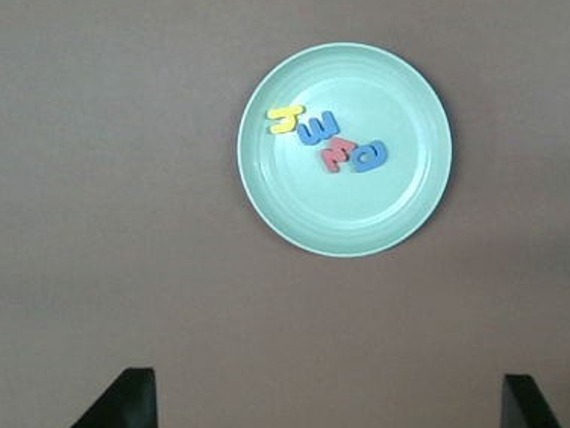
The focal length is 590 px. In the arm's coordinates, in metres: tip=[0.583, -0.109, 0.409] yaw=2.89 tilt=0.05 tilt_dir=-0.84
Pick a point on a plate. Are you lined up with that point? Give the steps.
Plate: at (357, 208)
Spot straight below the gripper: (373, 219)
Gap right in the image ~ -0.016 m
Gap up in the image ~ 0.010 m
Image right, in the arm's axes = (cos(yaw), sin(yaw)) = (cos(2.89), sin(2.89)) = (-0.969, 0.249)
Image up, in the arm's axes = (-sin(yaw), cos(yaw)) = (-0.249, -0.969)
Move = gap right * image right + gap up * image up = -0.016 * (-0.969, 0.249) + 0.010 * (-0.249, -0.969) = (0.013, -0.014) m
Goal = tip + move = (0.583, -0.109) + (0.013, -0.014) = (0.596, -0.123) m
Length of the move = sqrt(0.013**2 + (-0.014)**2) = 0.019 m
Lined up (within 0.02 m)? 0.019 < 0.02, so yes
